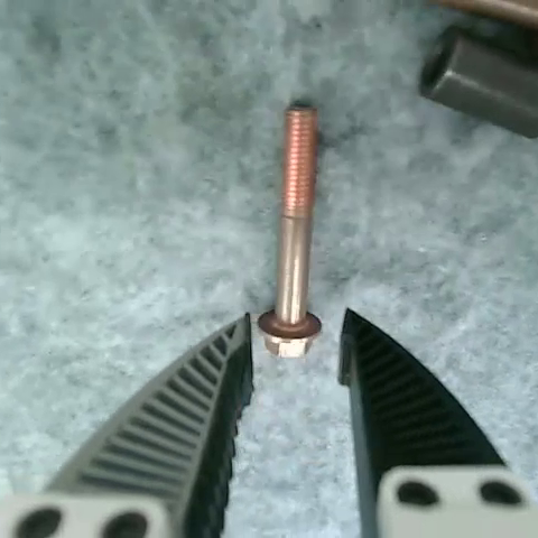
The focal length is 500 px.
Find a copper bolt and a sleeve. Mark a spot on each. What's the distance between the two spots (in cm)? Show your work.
Copper bolt: pixel (294, 224), depth ≈ 14.9 cm
Sleeve: pixel (492, 83), depth ≈ 13.0 cm
Gap across the image ≈ 6.2 cm
Depth gap = 14.9 − 13.0 = 1.9 cm
Total distance = √(gap across the image² + depth gap²) = √(6.2² + 1.9²) = 6.5 cm
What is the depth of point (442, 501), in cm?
7.3
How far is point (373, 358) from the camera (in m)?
0.113
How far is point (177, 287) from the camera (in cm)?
16.2
